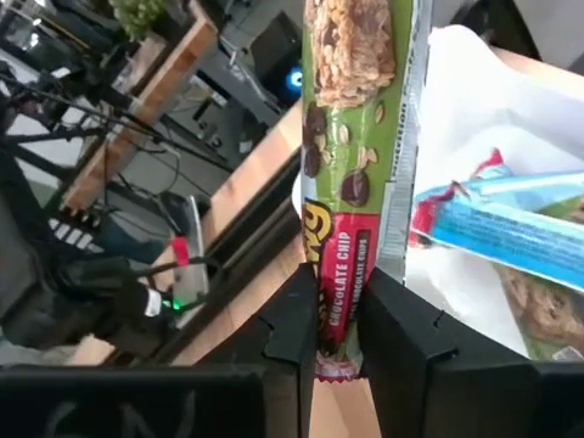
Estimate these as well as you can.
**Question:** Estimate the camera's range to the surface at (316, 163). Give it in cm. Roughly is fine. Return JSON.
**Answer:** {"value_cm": 9}

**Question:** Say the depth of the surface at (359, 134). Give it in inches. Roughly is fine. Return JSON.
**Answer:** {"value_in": 3}

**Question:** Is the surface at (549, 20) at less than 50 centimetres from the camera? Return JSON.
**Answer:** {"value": false}

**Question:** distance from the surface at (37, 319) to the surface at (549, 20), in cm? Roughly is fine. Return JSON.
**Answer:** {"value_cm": 166}

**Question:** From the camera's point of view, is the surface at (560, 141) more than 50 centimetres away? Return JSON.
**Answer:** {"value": false}

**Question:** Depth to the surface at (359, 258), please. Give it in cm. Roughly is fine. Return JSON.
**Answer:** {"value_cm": 9}

